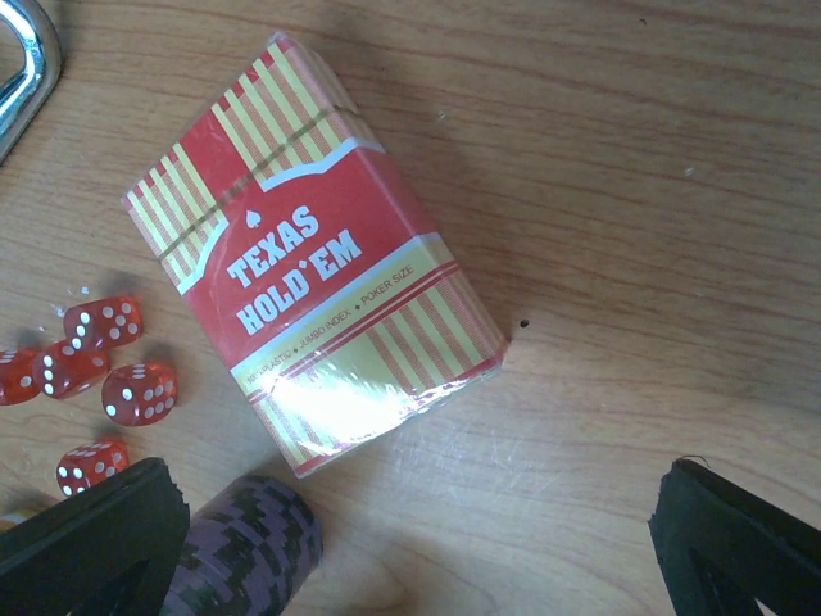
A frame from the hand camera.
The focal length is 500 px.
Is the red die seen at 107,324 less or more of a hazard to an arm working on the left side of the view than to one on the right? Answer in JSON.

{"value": "more"}

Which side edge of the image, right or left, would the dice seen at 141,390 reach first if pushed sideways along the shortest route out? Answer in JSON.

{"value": "left"}

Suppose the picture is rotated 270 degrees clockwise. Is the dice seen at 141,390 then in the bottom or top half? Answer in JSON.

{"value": "bottom"}

